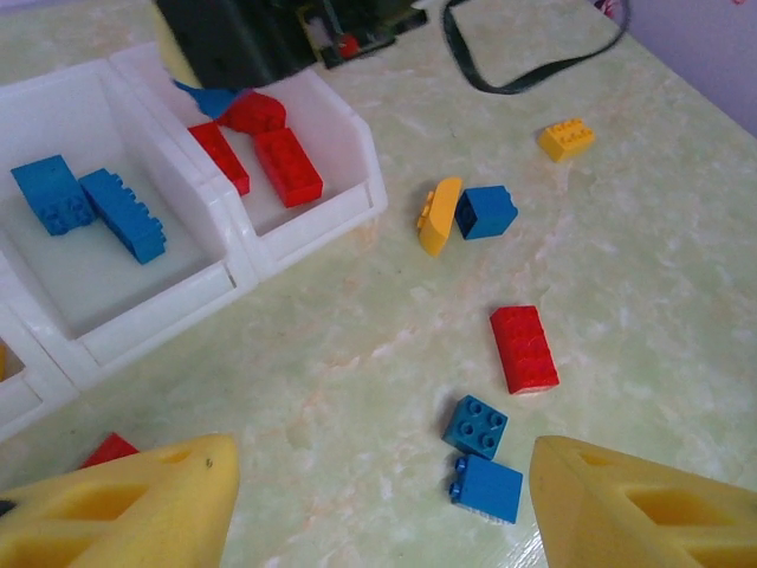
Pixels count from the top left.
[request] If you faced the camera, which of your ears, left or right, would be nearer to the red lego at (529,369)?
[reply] left
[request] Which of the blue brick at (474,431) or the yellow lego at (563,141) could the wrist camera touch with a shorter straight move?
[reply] the blue brick
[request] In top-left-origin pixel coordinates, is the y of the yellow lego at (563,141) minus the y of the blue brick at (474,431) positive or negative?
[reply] negative
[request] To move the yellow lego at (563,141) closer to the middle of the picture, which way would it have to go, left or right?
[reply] left
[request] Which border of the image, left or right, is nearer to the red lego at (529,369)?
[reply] right
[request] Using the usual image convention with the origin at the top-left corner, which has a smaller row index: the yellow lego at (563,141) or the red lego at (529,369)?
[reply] the yellow lego
